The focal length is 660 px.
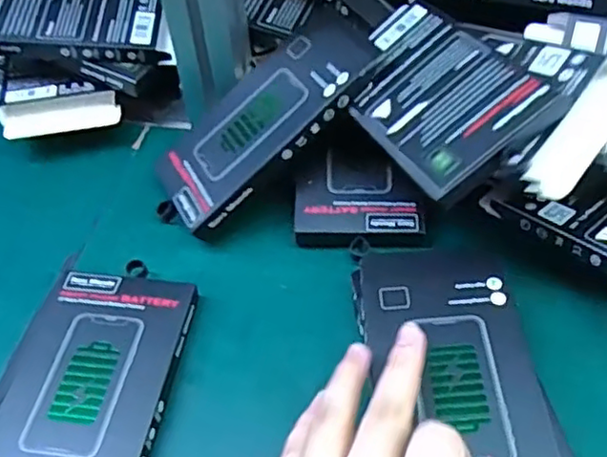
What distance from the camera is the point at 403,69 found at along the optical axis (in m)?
0.375

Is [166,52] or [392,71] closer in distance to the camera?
[392,71]

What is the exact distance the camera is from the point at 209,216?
1.271 ft

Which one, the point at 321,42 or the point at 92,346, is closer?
the point at 92,346

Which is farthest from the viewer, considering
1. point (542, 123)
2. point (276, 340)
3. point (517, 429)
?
point (276, 340)

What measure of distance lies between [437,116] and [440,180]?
0.149 feet

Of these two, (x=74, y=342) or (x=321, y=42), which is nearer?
(x=74, y=342)

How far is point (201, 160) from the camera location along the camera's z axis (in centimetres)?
41.4

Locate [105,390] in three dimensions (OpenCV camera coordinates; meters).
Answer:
(-0.099, 0.081, 0.327)

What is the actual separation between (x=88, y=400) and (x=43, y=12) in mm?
276

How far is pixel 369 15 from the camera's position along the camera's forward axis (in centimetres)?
43.8

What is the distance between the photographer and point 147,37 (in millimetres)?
454

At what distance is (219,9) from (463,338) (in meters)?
0.242

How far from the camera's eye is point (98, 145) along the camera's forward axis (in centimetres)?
46.7

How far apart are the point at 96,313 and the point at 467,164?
209 millimetres

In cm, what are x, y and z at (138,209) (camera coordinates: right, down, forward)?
(-10.6, -1.2, 42.6)

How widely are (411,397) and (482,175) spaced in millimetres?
112

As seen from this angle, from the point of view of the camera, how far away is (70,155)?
46.5 centimetres

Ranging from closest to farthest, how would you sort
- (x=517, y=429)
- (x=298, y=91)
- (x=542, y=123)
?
(x=517, y=429), (x=542, y=123), (x=298, y=91)

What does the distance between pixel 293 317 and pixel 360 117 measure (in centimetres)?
12.0

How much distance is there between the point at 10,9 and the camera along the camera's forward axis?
0.454 metres

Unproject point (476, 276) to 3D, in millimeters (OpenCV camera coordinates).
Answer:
(92, 26, 347)

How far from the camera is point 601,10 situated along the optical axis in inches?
13.95
